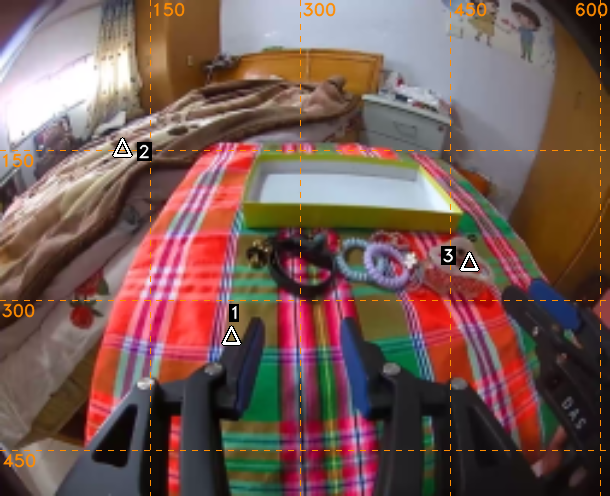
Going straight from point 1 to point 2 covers 895 mm.
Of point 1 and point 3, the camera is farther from point 3.
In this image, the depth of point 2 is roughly 606 mm.
